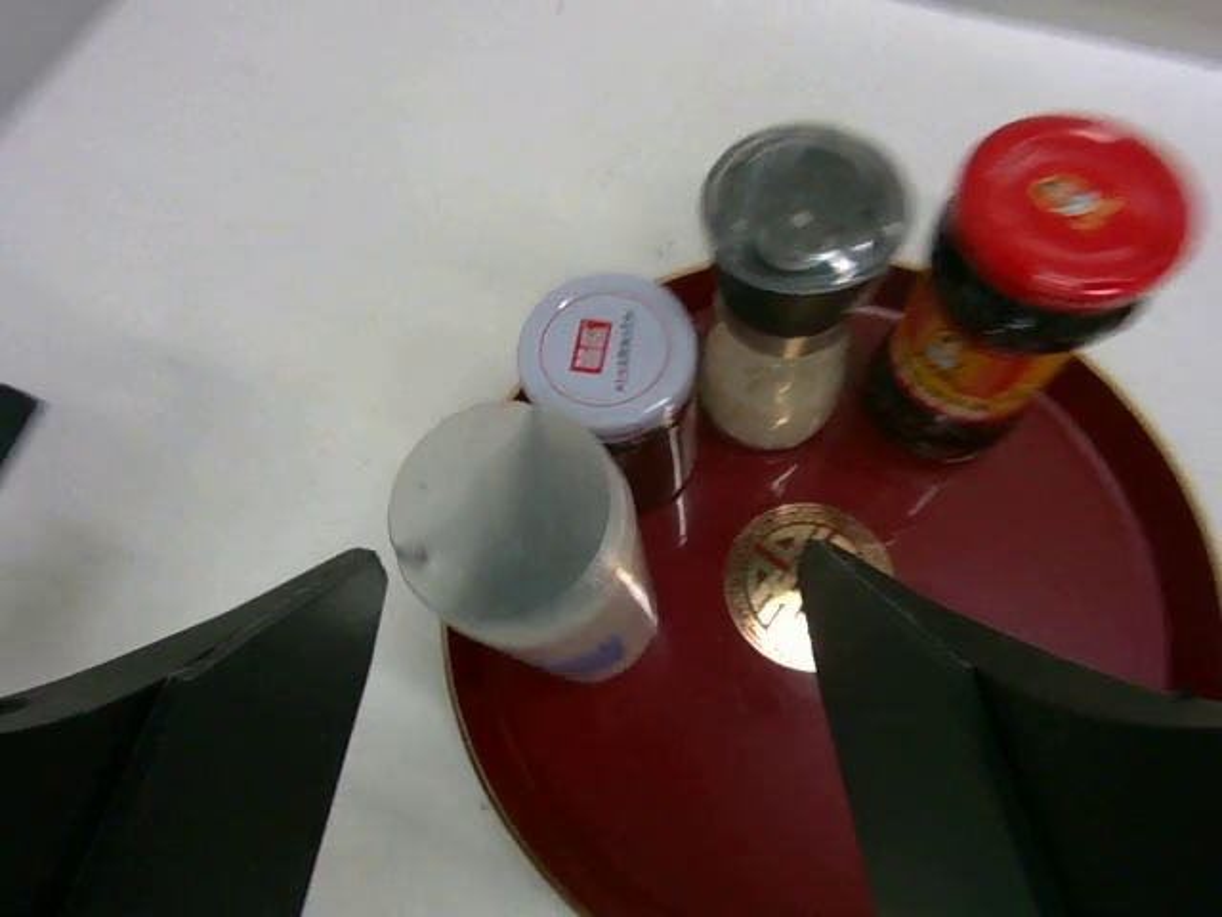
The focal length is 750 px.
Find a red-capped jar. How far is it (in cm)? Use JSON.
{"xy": [1066, 220], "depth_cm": 21.2}
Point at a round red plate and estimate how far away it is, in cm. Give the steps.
Position in the image: (673, 788)
Edges: (517, 836), (1154, 442)
Size in pixels = sqrt((1154 - 517)^2 + (836 - 442)^2) = 749 px
True size: about 29.5 cm
Depth = focal length * true size / size in pixels = 750 * 29.5 / 749 = 29.5 cm
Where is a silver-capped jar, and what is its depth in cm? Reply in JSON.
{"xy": [804, 199], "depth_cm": 22.5}
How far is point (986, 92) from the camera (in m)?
0.404
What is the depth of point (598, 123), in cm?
42.1
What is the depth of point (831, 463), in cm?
33.4
